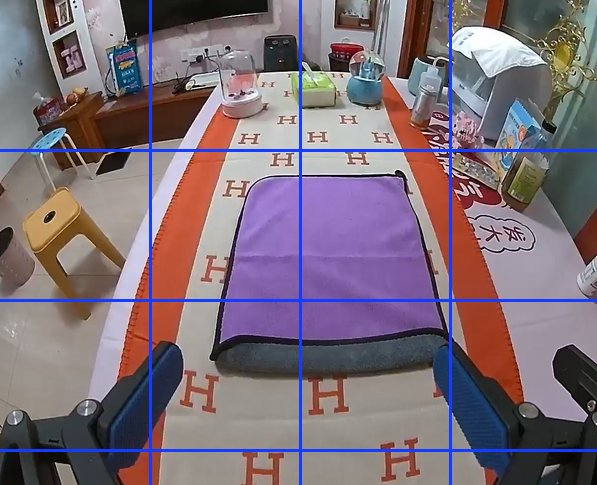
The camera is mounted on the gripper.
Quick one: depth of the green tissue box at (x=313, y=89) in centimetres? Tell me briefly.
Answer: About 69.3 centimetres from the camera.
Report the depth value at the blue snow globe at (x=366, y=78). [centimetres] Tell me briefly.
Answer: The depth is 70.6 centimetres.
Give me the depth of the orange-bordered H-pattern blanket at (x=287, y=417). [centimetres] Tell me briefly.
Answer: 28.9 centimetres, roughly.
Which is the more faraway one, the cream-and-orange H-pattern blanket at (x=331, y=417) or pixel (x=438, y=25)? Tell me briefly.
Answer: Probably pixel (x=438, y=25).
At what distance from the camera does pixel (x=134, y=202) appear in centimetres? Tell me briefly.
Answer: That's 163.7 centimetres.
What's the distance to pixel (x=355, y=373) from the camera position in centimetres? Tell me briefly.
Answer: Roughly 32.1 centimetres.
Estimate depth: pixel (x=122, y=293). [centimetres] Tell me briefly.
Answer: I'd say 39.0 centimetres.
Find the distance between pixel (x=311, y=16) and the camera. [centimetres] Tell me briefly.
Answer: Maybe 168.7 centimetres.
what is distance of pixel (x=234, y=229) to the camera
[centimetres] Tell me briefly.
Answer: It's about 46.5 centimetres away.
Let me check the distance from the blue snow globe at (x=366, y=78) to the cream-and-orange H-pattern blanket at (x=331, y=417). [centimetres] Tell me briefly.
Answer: It comes to 77.2 centimetres.
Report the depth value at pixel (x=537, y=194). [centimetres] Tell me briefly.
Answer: It's about 54.4 centimetres away.
